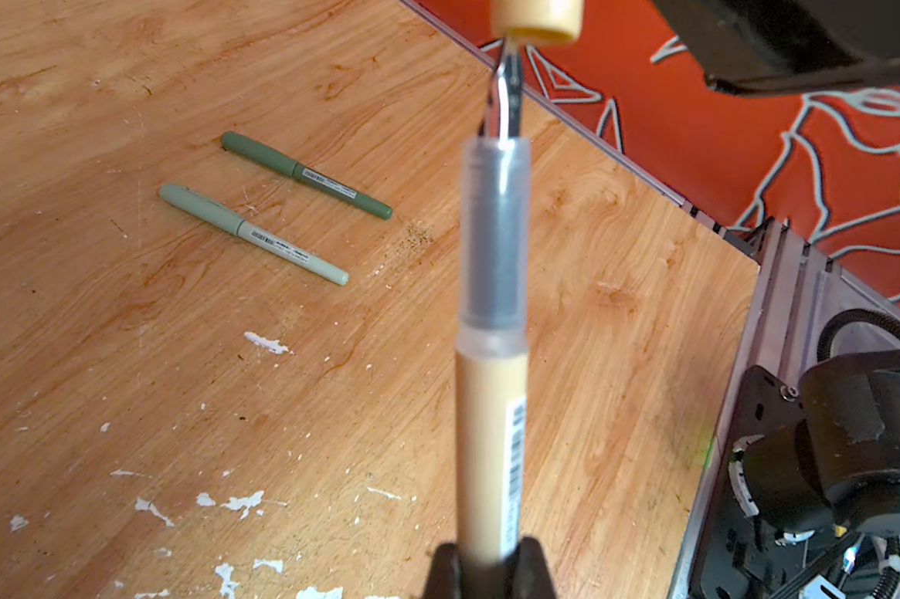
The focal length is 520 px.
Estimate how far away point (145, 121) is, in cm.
39.4
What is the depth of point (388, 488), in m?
0.311
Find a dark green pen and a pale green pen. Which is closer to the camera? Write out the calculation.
Dark green pen: at (236, 143), depth ≈ 39.9 cm
Pale green pen: at (215, 214), depth ≈ 35.9 cm
Depths: 35.9 < 39.9
Closer to the camera: pale green pen
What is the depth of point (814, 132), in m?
0.528
